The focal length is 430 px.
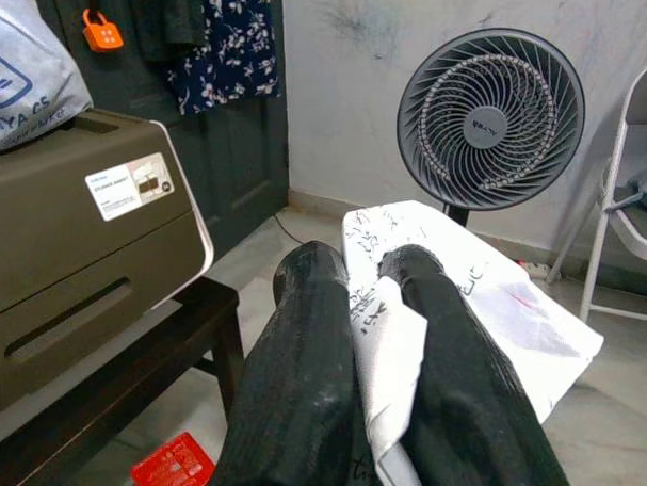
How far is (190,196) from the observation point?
57.7cm

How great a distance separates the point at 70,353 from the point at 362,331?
0.479 m

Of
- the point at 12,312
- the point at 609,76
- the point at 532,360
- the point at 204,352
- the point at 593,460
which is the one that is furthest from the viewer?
the point at 609,76

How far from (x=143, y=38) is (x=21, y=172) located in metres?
0.755

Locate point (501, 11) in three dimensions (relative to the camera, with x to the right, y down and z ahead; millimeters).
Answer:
(515, -671, 1241)

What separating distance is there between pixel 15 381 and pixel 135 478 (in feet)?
1.501

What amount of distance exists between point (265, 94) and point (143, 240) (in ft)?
3.237

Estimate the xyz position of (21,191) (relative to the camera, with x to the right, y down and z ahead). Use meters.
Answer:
(-0.288, -0.049, 0.413)

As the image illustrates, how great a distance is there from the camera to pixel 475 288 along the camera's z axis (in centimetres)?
10.7

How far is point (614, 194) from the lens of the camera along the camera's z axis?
1.133 m

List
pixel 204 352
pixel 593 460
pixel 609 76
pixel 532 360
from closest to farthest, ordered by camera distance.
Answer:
1. pixel 532 360
2. pixel 204 352
3. pixel 593 460
4. pixel 609 76

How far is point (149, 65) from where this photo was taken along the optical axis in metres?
1.088

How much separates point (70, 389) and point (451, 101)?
668 mm

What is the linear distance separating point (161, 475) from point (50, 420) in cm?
32.9

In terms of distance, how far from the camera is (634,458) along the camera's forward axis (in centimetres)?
92.9

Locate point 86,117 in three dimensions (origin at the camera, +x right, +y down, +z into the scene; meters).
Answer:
(-0.310, -0.164, 0.567)

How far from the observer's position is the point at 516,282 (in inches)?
4.12

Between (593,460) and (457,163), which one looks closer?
(457,163)

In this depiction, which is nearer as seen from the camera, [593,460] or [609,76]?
[593,460]

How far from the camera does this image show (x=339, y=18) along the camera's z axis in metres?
1.443

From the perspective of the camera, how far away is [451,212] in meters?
0.839

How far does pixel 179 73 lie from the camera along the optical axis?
1128mm

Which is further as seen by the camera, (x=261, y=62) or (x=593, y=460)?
(x=261, y=62)
